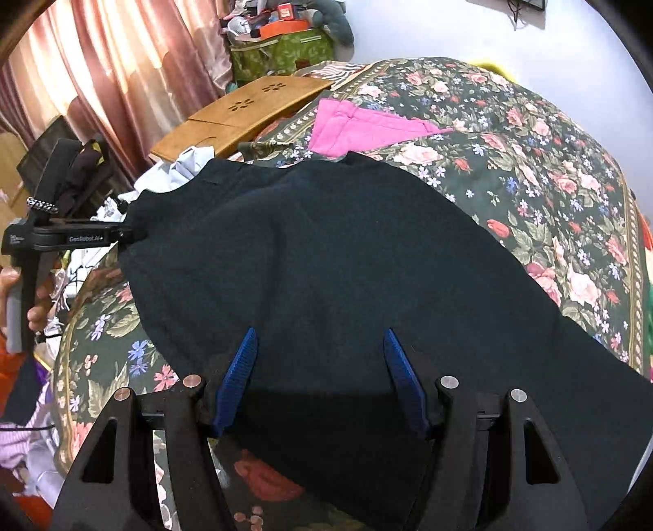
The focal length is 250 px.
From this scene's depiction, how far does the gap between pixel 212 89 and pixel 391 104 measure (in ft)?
4.589

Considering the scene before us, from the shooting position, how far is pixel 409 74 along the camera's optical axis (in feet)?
1.497

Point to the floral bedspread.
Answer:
[551,170]

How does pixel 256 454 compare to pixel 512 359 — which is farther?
pixel 512 359

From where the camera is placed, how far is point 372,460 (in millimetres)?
80

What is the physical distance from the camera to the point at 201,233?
0.191 meters

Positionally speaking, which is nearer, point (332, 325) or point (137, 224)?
point (332, 325)

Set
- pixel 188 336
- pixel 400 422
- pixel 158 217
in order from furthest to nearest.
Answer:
1. pixel 158 217
2. pixel 188 336
3. pixel 400 422

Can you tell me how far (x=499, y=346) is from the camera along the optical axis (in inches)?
4.64

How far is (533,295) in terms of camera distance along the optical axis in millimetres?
141

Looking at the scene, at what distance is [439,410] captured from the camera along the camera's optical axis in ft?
0.200

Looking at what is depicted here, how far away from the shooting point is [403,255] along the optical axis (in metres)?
0.164

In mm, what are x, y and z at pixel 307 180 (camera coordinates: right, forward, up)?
(-12, 238, 89)

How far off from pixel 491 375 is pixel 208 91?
181.1cm

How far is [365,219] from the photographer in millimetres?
188

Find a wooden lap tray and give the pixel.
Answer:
(249,106)

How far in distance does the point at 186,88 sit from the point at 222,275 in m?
1.641

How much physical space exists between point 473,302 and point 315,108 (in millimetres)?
476

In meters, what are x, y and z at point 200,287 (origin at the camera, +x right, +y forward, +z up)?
(-0.077, 0.151, -0.010)
